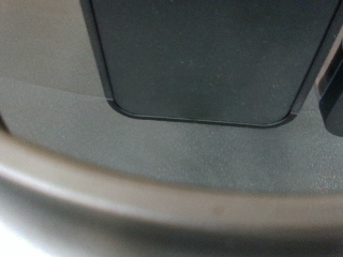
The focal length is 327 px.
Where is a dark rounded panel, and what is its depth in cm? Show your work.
Pixel: (203, 53)
Edge pixels: (97, 63), (311, 63)
Size in pixels = 311 - 97 = 214 px
True size: about 11.3 cm
Distance = focal length * true size / size in pixels = 327 * 11.3 / 214 = 17.3 cm
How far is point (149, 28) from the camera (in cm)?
15.8
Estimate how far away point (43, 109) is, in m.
0.352
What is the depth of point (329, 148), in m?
0.332
